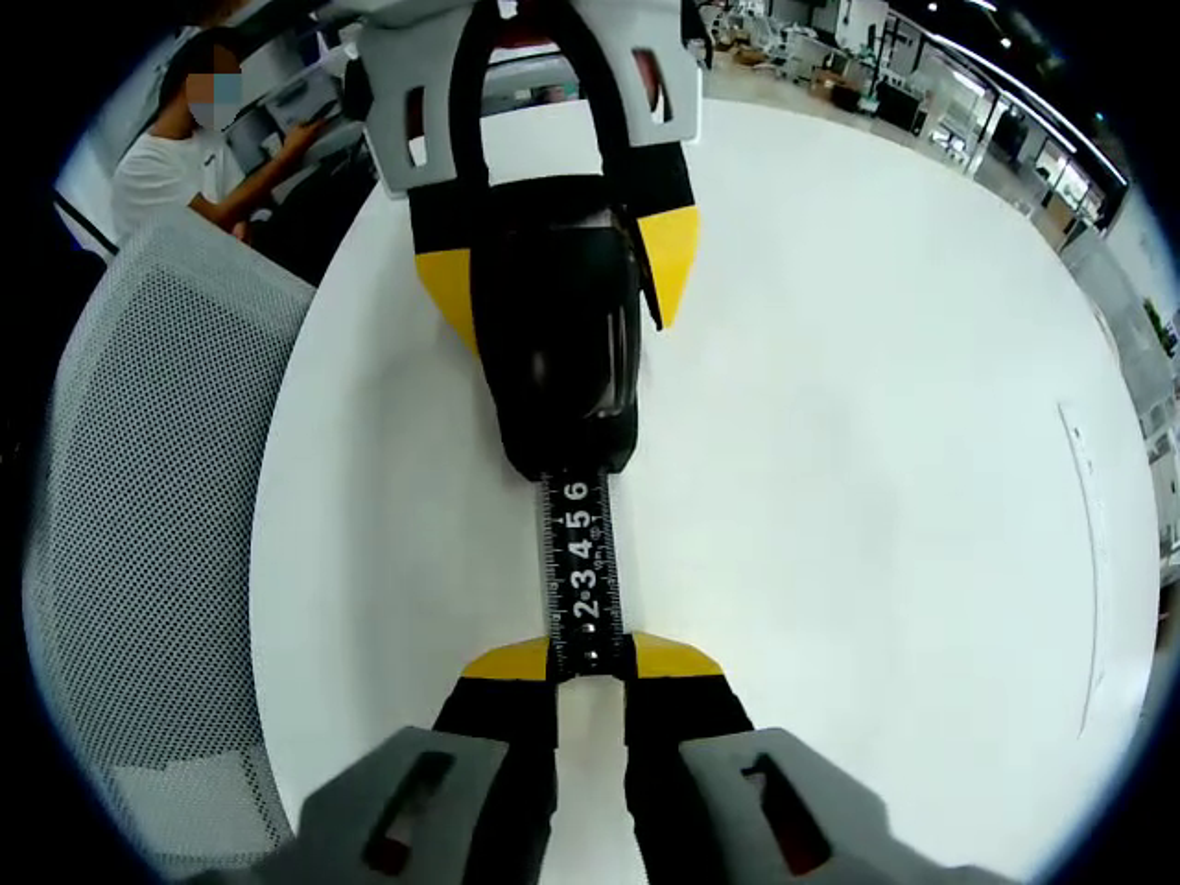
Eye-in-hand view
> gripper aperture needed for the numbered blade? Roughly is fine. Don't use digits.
Two centimetres
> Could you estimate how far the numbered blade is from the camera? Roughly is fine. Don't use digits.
Thirteen centimetres
